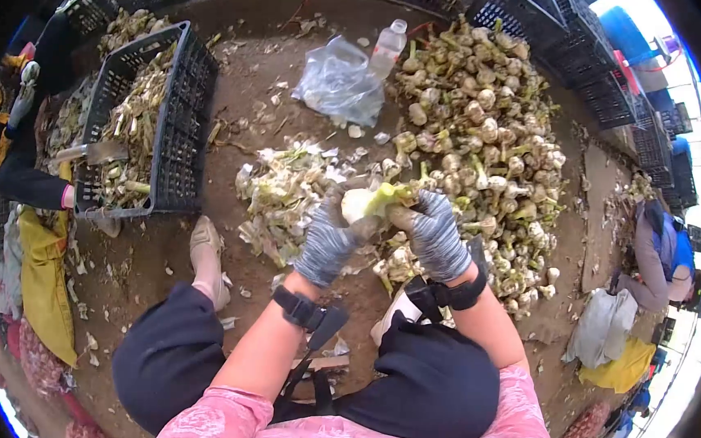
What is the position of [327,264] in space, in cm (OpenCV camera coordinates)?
(-2.7, 5.3, 28.7)

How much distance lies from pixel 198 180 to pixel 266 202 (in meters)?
0.195

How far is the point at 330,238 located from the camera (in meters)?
0.288

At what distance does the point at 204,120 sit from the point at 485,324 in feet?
2.376

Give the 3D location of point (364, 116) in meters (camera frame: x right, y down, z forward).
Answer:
(0.036, -0.259, 0.601)

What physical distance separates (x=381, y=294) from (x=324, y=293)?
5.78 inches

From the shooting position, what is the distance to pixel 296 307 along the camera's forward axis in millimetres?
277

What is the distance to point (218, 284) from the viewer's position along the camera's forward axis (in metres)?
0.501

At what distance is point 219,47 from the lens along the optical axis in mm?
550

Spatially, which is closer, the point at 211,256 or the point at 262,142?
the point at 211,256

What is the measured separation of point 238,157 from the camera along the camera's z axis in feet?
1.877

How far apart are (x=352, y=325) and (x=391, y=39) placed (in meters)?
0.696

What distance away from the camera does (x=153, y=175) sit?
0.339 m

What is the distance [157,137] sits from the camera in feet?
1.105

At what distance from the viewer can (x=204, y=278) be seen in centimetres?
46.3

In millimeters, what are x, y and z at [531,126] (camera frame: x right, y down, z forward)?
(460, -241, 489)

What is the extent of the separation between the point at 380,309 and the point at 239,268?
0.379m

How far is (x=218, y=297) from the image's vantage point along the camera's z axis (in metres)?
0.495

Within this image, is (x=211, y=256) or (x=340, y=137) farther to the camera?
(x=340, y=137)

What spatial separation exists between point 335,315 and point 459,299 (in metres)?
0.159
